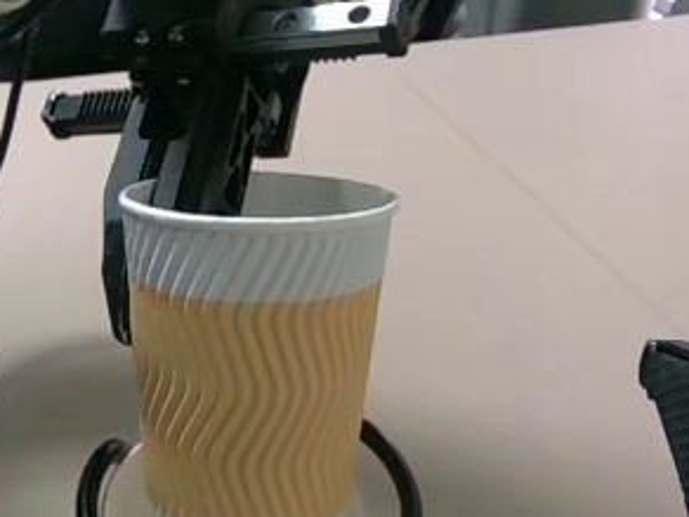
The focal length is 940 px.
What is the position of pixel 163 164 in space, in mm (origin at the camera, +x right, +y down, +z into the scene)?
(-51, -26, 259)

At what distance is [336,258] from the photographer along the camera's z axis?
19.4 cm

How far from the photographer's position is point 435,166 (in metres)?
0.68

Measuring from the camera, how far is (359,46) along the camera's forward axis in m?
0.23

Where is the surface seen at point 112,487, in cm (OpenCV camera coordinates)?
(-6.2, 6.1, 24.3)

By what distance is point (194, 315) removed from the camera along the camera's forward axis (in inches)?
7.65

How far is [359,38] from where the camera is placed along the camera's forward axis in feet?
0.76

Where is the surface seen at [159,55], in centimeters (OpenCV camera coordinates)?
(-5.1, -5.5, 25.1)

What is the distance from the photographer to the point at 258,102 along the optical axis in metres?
0.26

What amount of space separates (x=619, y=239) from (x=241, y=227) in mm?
463

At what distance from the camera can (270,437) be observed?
20.6cm

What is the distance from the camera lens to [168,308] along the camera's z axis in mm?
198

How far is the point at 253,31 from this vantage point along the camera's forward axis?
24.7cm
